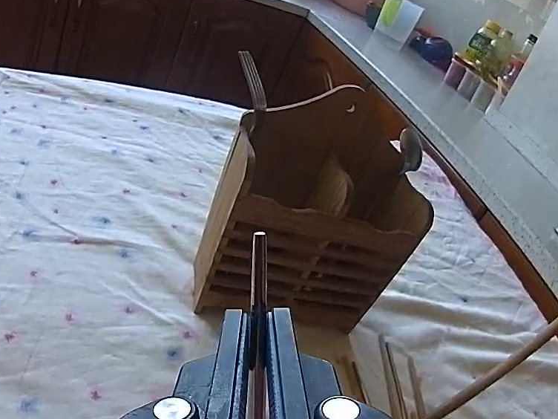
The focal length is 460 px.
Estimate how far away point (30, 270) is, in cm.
31.3
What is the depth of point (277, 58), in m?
1.413
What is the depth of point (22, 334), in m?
0.270
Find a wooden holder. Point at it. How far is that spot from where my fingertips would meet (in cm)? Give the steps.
Where the fingertips would meet: pixel (250, 325), depth ~ 13.1 cm
Wooden holder: pixel (312, 231), depth ~ 30.6 cm
Ahead = object depth - fingertip depth = 30.6 - 13.1 = 17.5 cm
Right of the fingertips ~ 4.1 cm
Down from the fingertips ~ -1.8 cm
Distance = sqrt(ahead**2 + right**2 + down**2) = sqrt(17.5**2 + 4.1**2 + (-1.8)**2) = 18.1 cm
